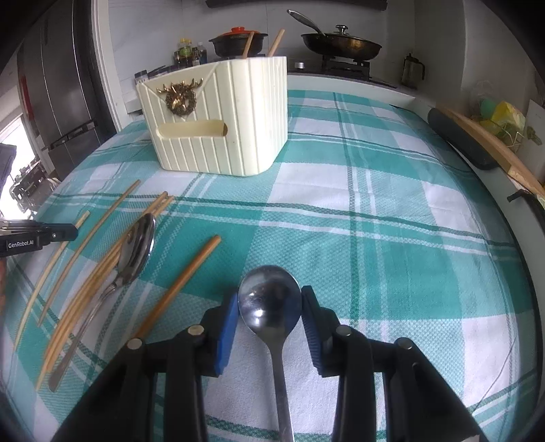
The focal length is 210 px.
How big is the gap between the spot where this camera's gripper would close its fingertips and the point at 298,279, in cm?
2.3

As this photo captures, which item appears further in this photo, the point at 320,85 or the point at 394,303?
the point at 320,85

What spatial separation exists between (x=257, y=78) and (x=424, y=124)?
0.501 m

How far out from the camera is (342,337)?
69 millimetres

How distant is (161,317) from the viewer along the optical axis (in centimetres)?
12.5

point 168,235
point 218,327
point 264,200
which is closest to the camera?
point 218,327

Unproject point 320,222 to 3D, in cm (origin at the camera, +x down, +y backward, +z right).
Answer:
(-1.1, -17.4, 4.3)

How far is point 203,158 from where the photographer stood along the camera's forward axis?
0.709 feet

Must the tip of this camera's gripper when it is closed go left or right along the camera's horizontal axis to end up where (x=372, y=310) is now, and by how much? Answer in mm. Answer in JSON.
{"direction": "right", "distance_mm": 68}

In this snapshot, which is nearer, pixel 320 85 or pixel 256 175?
pixel 256 175

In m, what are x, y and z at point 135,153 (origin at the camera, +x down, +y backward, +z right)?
(-0.151, -0.308, -0.247)

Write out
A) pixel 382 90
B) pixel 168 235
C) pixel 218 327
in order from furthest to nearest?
pixel 382 90
pixel 168 235
pixel 218 327

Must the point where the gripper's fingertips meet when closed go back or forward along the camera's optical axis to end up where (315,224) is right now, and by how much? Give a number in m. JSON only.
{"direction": "forward", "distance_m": 0.044}

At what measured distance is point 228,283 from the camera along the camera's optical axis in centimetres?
14.2

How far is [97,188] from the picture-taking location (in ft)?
0.809

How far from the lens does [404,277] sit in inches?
5.25

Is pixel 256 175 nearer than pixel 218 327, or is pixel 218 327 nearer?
pixel 218 327

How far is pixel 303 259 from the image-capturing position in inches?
5.96

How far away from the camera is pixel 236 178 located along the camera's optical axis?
0.223 meters

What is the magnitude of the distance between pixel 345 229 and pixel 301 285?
64 mm

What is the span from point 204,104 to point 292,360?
21.8cm

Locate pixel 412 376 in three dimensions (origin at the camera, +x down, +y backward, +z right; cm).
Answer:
(4.6, -4.4, 4.7)

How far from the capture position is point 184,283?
0.140 m

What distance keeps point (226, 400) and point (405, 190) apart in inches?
10.10

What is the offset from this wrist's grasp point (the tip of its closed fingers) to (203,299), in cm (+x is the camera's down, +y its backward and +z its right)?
(0.8, -0.5, -4.6)

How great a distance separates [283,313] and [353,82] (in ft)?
2.029

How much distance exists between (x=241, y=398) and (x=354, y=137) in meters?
0.352
